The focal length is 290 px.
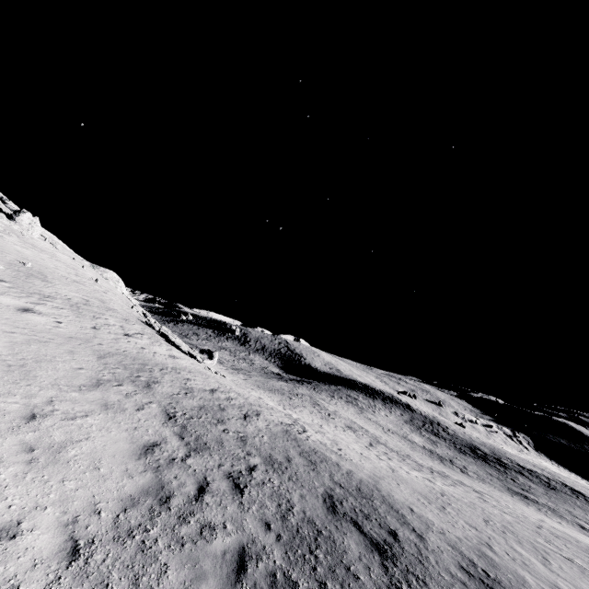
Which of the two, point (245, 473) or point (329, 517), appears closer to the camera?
point (329, 517)

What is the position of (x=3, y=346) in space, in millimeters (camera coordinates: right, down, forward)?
(-10061, 1796, 10172)

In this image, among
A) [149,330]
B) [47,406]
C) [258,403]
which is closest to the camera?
[47,406]

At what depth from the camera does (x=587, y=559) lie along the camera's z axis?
13625 mm

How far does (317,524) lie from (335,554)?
0.94m

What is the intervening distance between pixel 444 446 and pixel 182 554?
193 feet

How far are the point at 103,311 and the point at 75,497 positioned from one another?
18357 millimetres

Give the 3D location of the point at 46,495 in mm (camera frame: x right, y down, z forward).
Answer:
(-4925, 3993, 5848)

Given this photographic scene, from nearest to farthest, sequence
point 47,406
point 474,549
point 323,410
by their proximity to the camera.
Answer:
point 47,406, point 474,549, point 323,410

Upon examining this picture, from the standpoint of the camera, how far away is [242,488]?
8.48 m

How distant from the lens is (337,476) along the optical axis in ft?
36.9

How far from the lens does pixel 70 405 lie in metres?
8.97

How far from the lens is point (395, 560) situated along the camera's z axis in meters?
7.64

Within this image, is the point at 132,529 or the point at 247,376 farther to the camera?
the point at 247,376

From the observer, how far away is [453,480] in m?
27.4

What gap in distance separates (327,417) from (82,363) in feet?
100

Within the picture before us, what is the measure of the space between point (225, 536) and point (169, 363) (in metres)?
12.2

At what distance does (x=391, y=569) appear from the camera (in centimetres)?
730

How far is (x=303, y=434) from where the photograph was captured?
15.0 meters

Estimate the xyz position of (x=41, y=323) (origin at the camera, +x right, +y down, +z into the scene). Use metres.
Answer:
(-11.66, 1.34, 13.59)

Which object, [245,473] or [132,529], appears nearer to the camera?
[132,529]

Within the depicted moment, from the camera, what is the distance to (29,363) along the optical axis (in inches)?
396

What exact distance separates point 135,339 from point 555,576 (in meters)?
21.9
